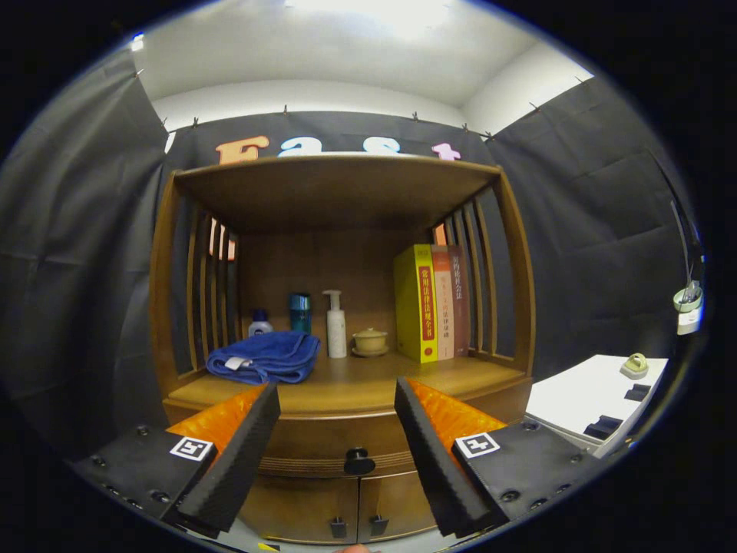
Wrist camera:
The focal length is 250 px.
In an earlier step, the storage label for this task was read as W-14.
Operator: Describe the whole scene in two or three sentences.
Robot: A wooden cabinet stands in front of dark hanging fabric, with colourful letters above it. Its open shelf holds a folded blue cloth, some bottles, a small lidded cup and a few thick books. Two gripper fingers reach in from the bottom, and a white surface is visible on the right.
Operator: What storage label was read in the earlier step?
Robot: The storage label was W-14.
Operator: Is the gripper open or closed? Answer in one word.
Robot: Open
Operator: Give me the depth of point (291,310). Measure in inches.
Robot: Looks like 24.0 in.
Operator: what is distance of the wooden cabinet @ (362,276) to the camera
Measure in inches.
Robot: The wooden cabinet @ (362,276) sits about 28.0 in away.
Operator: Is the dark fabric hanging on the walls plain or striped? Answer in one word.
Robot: Plain
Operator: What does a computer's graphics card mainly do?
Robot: A graphics card mainly produces the images shown on the screen.
